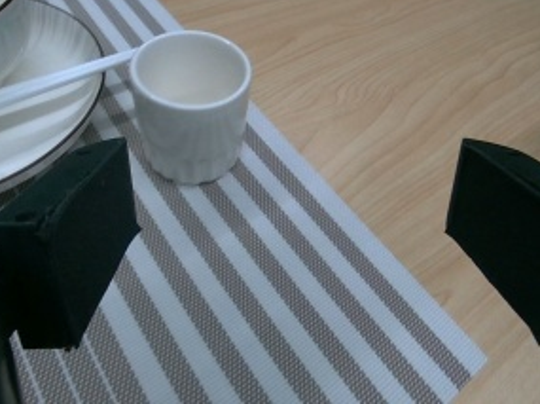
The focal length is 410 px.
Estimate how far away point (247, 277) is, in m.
0.224
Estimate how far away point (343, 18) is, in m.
0.387
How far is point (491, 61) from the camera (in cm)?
37.6
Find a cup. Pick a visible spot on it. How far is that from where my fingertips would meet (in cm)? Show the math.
Where the fingertips would meet: pixel (285, 158), depth ≈ 10.8 cm
Cup: pixel (190, 67), depth ≈ 24.5 cm
Forward = object depth − fingertip depth = 24.5 − 10.8 = 13.7 cm
Right of the fingertips ≈ -5.1 cm
Down from the fingertips ≈ -6.0 cm
Total distance = √(forward² + right² + down²) = √(13.7² + (-5.1)² + (-6.0)²) = 15.8 cm
